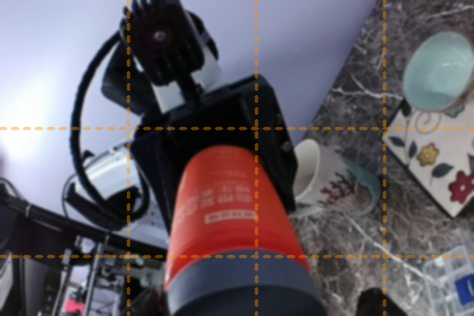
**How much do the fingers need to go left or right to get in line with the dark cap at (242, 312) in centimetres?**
The lateral move that lines the hand up with the dark cap at (242, 312) is 0.5 cm left.

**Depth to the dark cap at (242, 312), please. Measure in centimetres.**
The camera sees the dark cap at (242, 312) at a depth of 7.5 cm.

